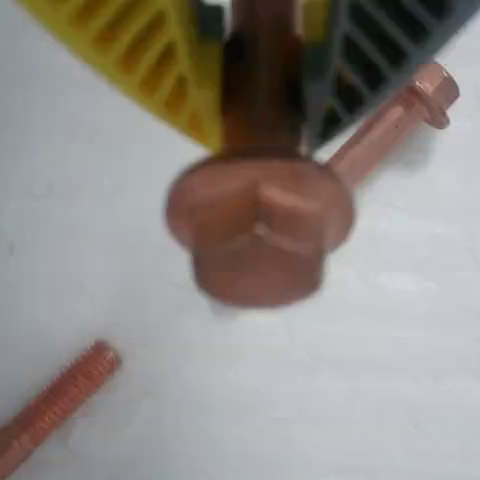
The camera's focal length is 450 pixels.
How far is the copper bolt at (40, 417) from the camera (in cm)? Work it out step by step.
Actual size ~ 1.9 cm
Edges: (28, 405), (52, 430)
Size in pixels = sqrt((52 - 28)**2 + (430 - 405)**2) = 35 px
Distance = focal length * actual size / size in pixels = 450 * 1.9 / 35 = 24.4 cm
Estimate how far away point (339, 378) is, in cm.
23.3
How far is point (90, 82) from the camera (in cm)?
24.6
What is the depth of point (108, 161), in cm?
24.5
